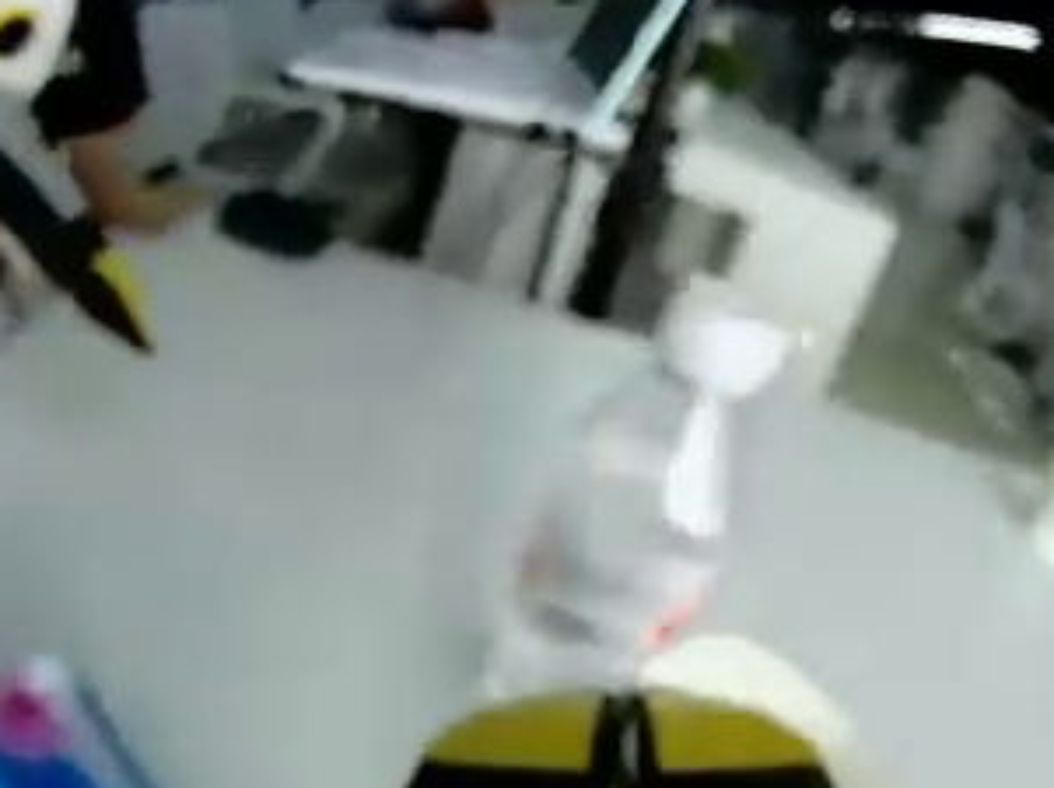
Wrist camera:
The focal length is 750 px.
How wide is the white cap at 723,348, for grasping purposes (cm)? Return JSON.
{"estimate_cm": 2.1}
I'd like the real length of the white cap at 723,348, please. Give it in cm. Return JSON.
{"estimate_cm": 3.1}
